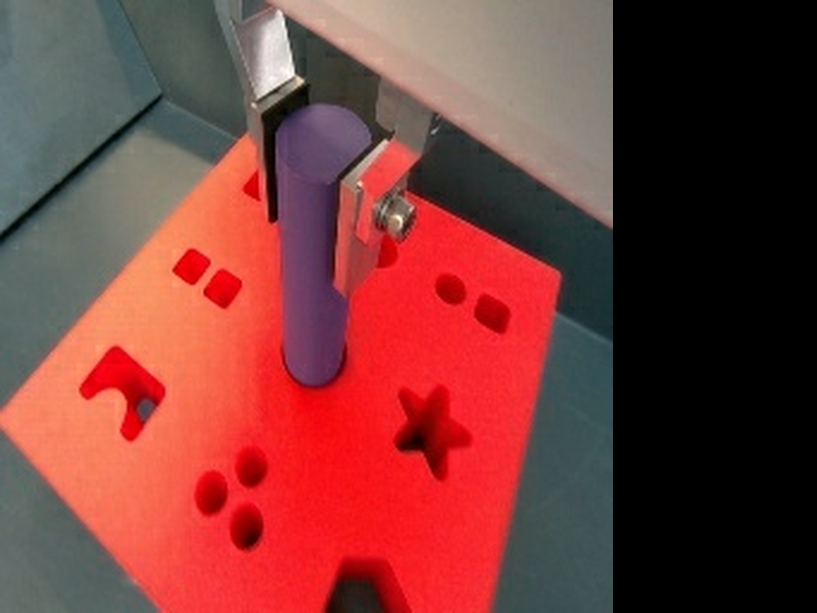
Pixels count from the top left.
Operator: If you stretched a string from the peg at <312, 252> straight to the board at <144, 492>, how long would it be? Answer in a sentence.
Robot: That's roughly 114 mm.
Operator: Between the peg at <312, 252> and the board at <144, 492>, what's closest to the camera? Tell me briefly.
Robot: the peg
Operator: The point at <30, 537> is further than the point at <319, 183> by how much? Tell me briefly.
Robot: Close to 90 mm.
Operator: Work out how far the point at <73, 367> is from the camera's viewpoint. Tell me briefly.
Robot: Around 198 mm.
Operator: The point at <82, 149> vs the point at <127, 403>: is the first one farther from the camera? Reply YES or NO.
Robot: YES
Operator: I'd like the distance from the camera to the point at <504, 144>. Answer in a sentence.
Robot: It's 68 mm away.
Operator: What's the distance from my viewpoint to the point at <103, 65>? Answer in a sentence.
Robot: It's 354 mm away.
